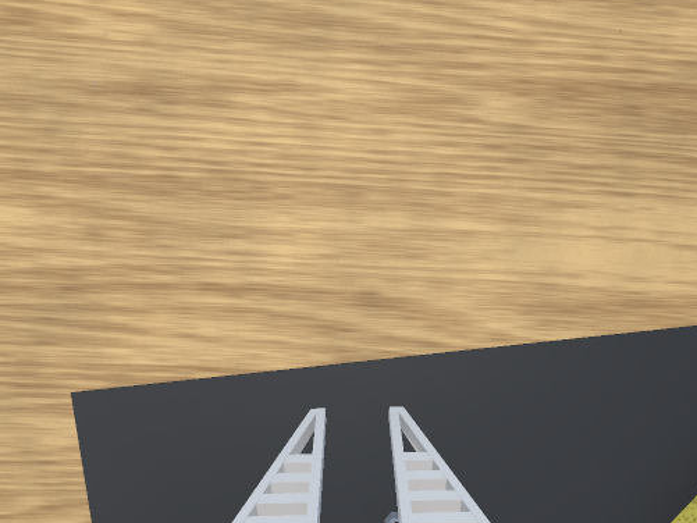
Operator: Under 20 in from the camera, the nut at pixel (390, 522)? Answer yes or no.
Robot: Yes.
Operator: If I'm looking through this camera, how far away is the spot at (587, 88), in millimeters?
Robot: About 209 mm.
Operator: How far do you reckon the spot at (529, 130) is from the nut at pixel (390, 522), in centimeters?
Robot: About 20.6 cm.
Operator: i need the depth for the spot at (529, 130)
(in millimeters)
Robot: About 211 mm.
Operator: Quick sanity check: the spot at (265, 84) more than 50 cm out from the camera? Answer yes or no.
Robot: No.
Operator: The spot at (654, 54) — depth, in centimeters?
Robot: About 20.7 cm.
